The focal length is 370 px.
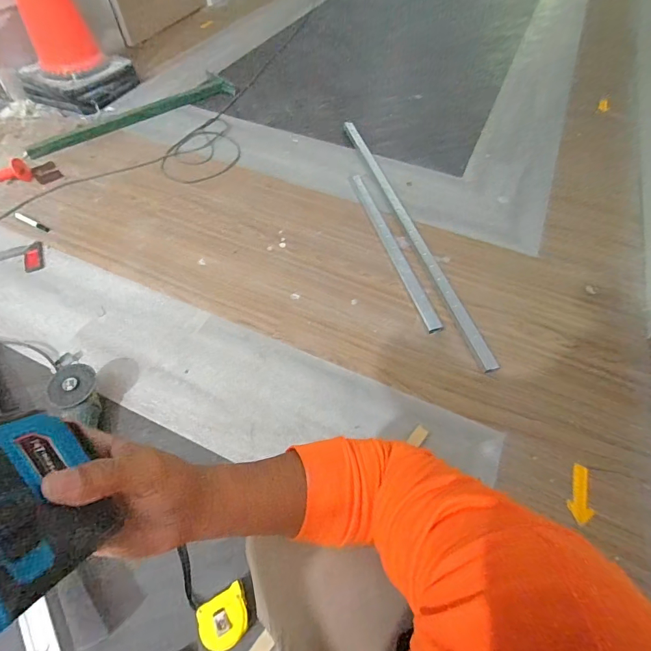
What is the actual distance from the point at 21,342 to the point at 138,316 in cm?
27.7

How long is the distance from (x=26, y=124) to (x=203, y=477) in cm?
186.8

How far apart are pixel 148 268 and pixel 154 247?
7.9 centimetres

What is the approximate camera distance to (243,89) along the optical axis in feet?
5.495

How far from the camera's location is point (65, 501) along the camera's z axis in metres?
0.217

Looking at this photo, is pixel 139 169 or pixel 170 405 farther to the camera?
pixel 139 169

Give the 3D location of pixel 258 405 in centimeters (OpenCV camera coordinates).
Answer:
(-15.4, 18.4, 85.7)

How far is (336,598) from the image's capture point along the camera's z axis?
0.369m

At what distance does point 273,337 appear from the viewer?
37.87 inches

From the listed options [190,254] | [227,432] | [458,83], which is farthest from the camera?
[458,83]

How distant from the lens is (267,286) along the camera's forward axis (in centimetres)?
104.4

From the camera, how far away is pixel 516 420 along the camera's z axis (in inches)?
34.22

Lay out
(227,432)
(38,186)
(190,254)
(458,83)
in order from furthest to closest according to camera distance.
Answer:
(458,83)
(38,186)
(190,254)
(227,432)

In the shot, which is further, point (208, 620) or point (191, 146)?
point (191, 146)

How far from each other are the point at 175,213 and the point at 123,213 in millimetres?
163

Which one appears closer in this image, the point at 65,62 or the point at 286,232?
the point at 286,232

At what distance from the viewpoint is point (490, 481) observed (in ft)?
2.646

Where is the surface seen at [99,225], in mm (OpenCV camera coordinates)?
(-709, -312, 1158)

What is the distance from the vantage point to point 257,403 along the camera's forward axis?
0.858 m

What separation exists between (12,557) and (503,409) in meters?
0.904

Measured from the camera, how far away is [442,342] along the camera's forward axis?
944 millimetres

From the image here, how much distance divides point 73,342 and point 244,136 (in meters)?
0.969

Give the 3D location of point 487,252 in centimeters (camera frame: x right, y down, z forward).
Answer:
(48.8, -22.0, 111.5)
